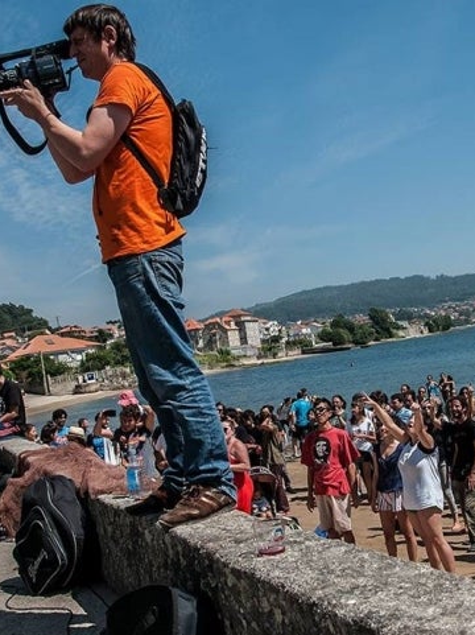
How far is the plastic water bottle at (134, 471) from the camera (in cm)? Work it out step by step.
Edge pixels: (132, 449), (134, 494)
Actual size: about 24.0 cm
Size in the image = sqrt((134 - 132)^2 + (494 - 449)^2) = 45 px
Focal length: about 700 px
Distance from the camera = focal length * actual size / size in the image = 700 * 24.0 / 45 = 373.3 cm
